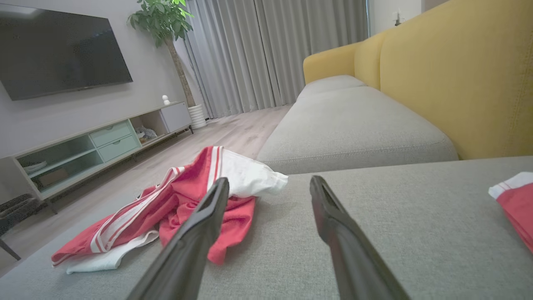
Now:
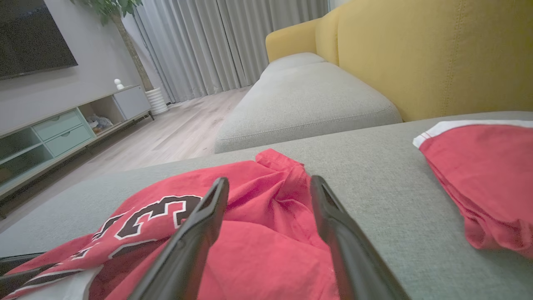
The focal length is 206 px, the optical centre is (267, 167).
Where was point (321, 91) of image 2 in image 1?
[366, 118]
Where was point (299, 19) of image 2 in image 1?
[337, 42]
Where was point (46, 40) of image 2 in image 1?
[108, 58]
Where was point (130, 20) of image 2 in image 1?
[181, 43]
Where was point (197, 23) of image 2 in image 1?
[239, 46]
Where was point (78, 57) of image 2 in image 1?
[133, 75]
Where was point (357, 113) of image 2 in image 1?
[406, 144]
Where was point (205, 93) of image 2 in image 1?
[242, 111]
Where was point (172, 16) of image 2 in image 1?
[217, 40]
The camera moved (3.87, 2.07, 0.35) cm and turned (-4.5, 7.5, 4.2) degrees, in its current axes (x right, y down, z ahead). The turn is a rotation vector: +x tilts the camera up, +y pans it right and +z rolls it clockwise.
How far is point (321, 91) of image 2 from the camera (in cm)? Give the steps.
Same point in image 1: (366, 118)
Lens distortion: small
With the camera's turn undone = (366, 118) rotated by (4.5, -7.5, -4.2) degrees = (332, 98)
Parallax in x = 332 - 321 = 11 px
Pixels from centre = 332 - 267 = 65 px
Depth = (focal length * move right - pixels from centre * move ahead) / parallax = (206 * 3.87 - 65 * 0.35) / 11 = (797.22 - 22.75) / 11 = 774.47 / 11 = 70.4 cm
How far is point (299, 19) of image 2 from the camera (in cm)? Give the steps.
Same point in image 1: (337, 42)
Lens distortion: small
With the camera's turn undone = (337, 42) rotated by (4.5, -7.5, -4.2) degrees = (301, 19)
Parallax in x = 301 - 299 = 2 px, too small to triangulate
Depth ~ 304.5 cm
